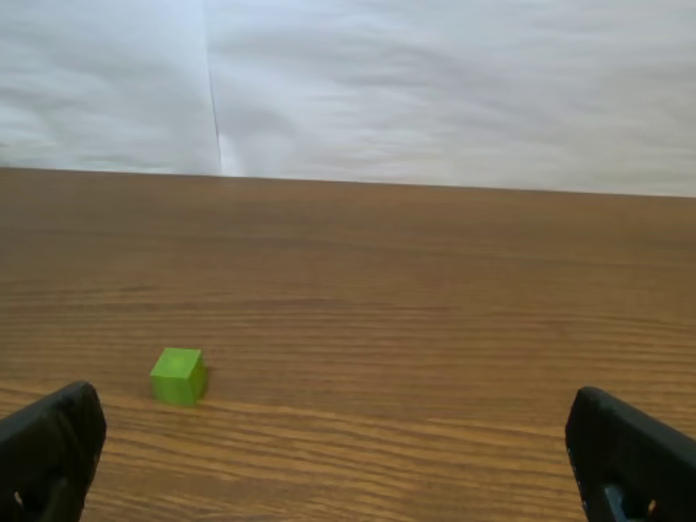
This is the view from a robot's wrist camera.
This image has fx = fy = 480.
How wide is the green cube where the fingers would close on it?
about 0.04 metres
